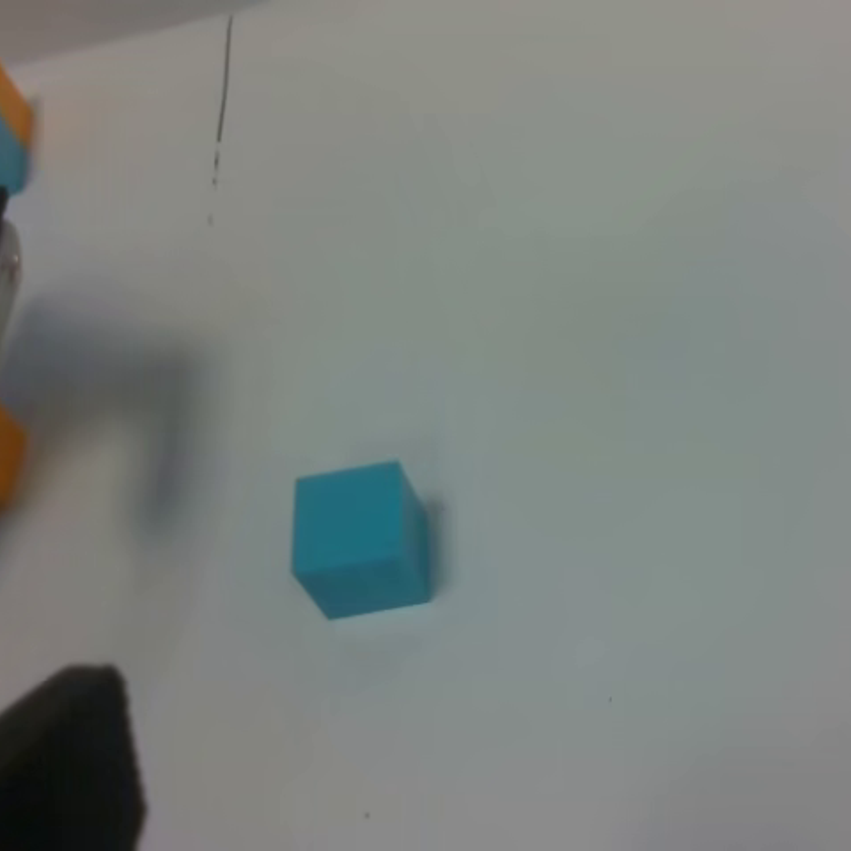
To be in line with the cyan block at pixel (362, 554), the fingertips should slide 51mm to the left.
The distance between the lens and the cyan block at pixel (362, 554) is 386mm.
